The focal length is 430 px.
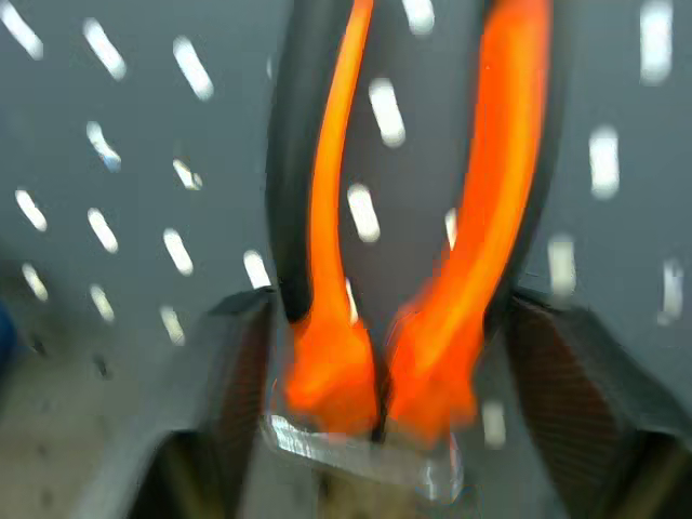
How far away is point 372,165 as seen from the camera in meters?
0.095

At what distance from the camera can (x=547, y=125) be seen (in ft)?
0.273

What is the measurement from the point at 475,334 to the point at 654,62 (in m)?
0.062

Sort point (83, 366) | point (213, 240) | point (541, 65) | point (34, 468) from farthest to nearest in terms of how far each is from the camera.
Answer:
point (34, 468)
point (83, 366)
point (213, 240)
point (541, 65)

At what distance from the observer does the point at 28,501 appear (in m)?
0.174

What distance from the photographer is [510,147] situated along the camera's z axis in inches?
2.91

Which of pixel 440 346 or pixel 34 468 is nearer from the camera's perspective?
pixel 440 346

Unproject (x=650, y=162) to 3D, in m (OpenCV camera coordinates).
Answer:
(0.063, -0.020, 0.086)

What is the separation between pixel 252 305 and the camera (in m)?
0.079

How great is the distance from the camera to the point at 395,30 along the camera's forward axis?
0.275 ft

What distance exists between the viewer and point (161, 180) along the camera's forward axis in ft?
0.353

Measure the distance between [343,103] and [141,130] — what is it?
0.194 ft

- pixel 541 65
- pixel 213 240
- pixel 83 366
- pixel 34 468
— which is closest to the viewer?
pixel 541 65

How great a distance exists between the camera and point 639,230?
0.091 meters

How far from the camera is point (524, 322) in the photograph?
0.262ft

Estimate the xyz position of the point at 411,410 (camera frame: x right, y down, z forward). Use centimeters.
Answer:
(1.4, 3.1, 8.6)

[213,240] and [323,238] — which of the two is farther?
[213,240]

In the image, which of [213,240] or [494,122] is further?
[213,240]

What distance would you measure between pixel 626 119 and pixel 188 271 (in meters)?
0.107

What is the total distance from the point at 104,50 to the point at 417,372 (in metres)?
0.102

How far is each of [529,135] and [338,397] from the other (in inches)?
2.44

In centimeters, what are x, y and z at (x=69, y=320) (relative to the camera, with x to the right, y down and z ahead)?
(-8.3, 1.9, 12.9)

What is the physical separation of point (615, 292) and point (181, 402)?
93 millimetres
